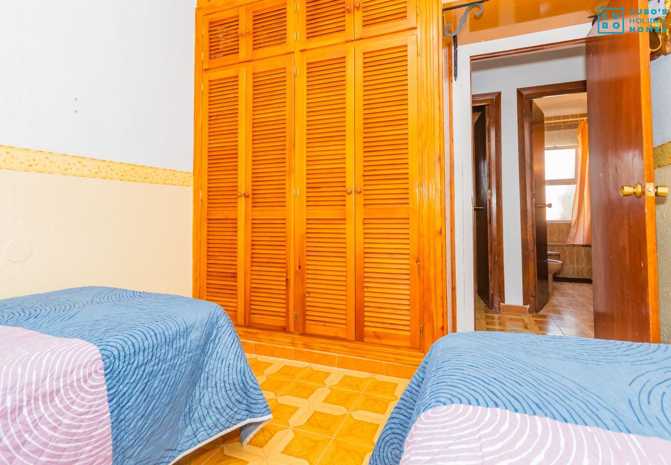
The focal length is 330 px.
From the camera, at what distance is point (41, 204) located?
1510 mm

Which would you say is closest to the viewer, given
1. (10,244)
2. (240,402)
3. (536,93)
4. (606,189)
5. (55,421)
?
(55,421)

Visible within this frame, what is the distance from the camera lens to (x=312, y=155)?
2057 mm

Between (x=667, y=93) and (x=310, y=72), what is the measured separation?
5.93 ft

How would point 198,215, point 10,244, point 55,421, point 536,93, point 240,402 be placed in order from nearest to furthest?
point 55,421
point 240,402
point 10,244
point 198,215
point 536,93

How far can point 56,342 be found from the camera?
80cm

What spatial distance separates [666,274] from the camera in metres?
1.50

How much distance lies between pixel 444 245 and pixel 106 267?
6.13 feet

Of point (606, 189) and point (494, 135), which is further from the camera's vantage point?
point (494, 135)

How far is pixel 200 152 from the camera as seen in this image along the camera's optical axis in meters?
2.36

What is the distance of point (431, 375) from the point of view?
645 millimetres

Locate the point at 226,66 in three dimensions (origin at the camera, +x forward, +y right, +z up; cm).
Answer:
(230, -76, 116)

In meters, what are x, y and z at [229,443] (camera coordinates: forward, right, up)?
(1.32, -0.42, -0.85)

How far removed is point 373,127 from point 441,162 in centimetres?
44

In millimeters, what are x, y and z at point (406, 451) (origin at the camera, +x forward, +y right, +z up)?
(467, 101, -312)

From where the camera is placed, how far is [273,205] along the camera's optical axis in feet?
7.07

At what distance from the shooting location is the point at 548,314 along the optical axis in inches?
135

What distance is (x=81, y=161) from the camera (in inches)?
65.7

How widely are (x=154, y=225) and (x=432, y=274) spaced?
5.67 feet

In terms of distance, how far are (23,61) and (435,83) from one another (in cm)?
198

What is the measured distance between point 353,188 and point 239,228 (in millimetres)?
838

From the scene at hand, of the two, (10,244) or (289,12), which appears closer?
(10,244)
